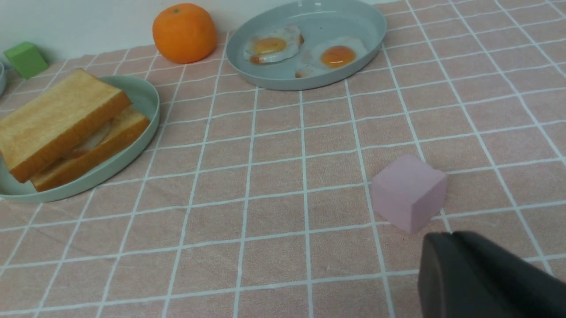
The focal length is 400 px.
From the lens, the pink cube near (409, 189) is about 10.1 inches away.
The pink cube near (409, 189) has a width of 2.0 inches.
